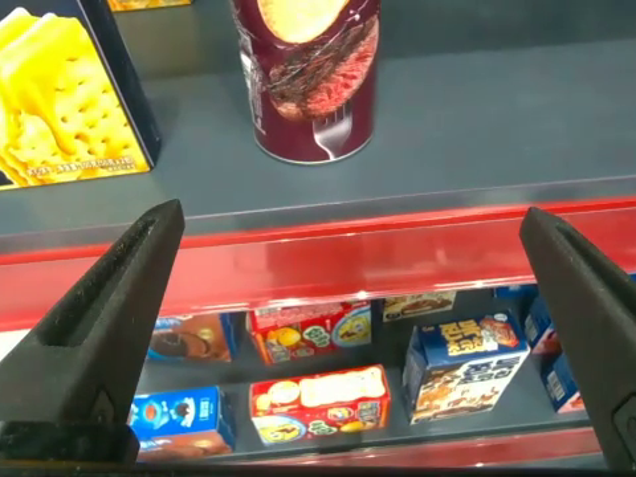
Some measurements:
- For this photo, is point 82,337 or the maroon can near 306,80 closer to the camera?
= point 82,337
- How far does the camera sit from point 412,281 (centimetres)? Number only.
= 20.8
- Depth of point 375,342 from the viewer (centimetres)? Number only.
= 57.9
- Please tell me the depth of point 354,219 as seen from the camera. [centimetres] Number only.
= 19.8
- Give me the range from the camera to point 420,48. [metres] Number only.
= 0.289
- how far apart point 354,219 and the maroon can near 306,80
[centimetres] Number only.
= 6.4
